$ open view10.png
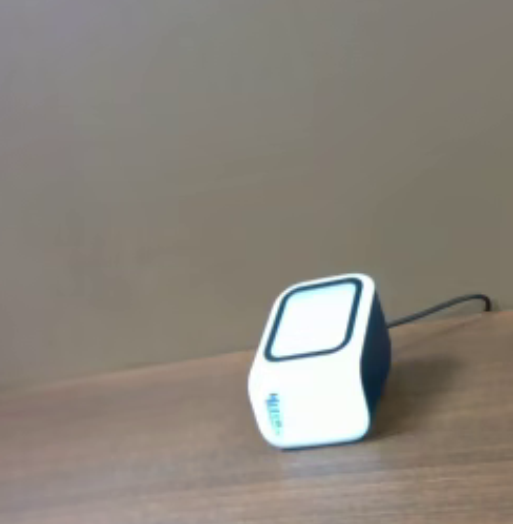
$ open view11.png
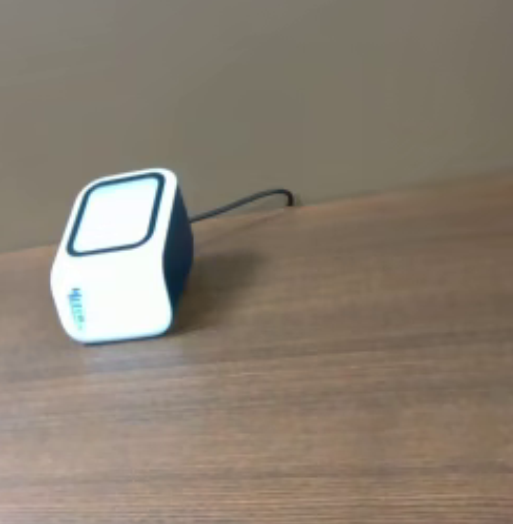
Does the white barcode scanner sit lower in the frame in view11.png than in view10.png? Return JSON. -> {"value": "no"}
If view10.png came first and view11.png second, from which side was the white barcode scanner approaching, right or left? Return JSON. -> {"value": "right"}
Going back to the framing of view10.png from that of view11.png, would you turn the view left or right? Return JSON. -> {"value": "left"}
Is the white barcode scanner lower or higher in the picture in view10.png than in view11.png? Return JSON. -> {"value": "lower"}
